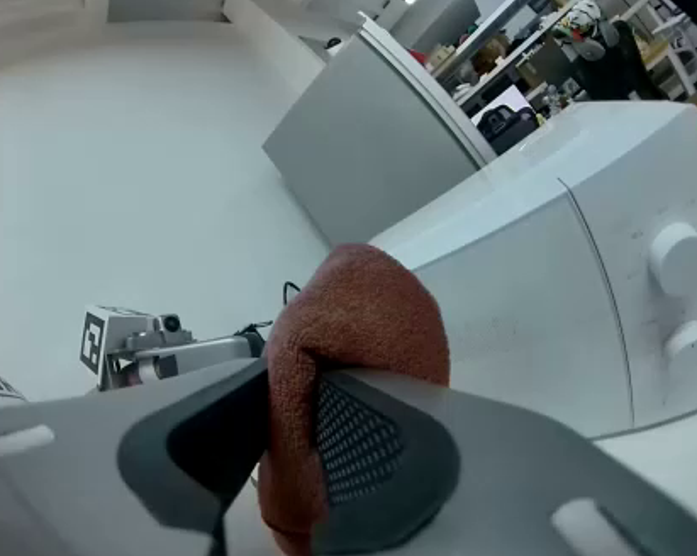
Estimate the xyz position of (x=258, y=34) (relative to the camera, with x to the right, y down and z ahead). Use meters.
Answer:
(-0.506, -1.518, 1.100)

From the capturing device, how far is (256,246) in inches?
32.49

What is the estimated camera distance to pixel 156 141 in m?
0.672

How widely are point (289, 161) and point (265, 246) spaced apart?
0.307m

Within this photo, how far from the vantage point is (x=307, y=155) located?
753mm

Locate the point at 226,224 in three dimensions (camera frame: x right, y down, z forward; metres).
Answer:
(-0.405, -0.172, 0.775)

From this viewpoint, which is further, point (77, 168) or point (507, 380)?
point (77, 168)

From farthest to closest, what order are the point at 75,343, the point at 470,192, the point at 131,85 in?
the point at 131,85, the point at 75,343, the point at 470,192

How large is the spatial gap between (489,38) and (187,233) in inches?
139.34

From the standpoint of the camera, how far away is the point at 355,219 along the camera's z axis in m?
0.802

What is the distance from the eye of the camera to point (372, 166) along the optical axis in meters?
0.701

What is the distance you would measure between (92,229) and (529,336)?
92.3cm

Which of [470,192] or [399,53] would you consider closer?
[470,192]

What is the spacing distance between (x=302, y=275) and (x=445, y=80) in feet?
10.476

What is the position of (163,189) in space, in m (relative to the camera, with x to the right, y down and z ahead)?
(-0.597, -0.277, 0.662)

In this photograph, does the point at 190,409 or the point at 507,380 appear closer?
the point at 190,409

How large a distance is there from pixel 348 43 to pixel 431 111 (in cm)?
30.8

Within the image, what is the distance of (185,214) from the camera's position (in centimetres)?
69.2

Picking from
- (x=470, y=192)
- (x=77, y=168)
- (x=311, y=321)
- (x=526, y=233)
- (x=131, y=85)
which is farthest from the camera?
(x=131, y=85)

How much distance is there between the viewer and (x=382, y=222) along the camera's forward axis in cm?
77.3

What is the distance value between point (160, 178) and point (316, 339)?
88.9 cm

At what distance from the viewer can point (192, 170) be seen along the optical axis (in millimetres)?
739

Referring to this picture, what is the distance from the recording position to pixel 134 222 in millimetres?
585
